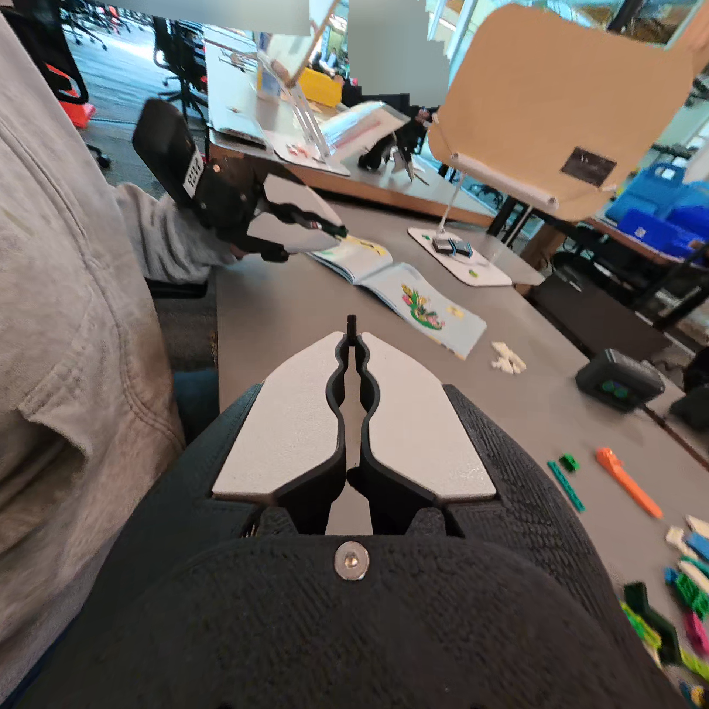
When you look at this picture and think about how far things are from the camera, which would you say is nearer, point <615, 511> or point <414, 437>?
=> Point <414, 437>
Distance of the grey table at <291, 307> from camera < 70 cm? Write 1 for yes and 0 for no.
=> 1
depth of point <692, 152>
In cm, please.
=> 288.4 cm
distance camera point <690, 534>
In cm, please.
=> 30.4 cm
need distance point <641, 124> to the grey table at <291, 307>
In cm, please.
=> 61.1 cm
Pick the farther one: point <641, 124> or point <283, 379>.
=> Point <641, 124>
